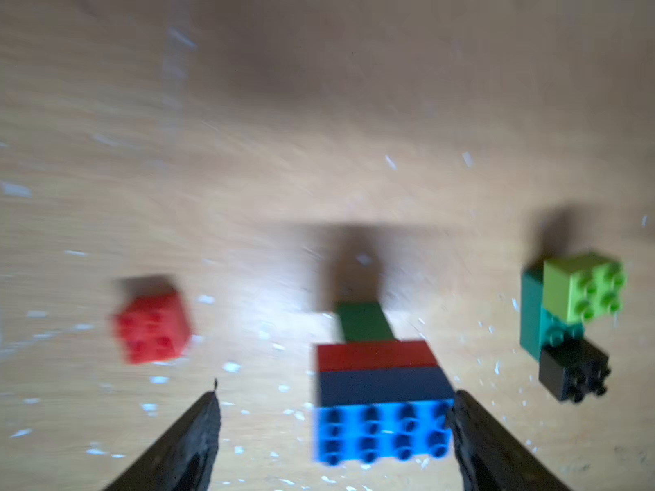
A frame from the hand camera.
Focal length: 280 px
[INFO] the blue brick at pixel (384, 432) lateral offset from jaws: Right: 2.4 centimeters.
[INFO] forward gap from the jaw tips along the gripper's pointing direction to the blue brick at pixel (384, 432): 1.1 centimeters.
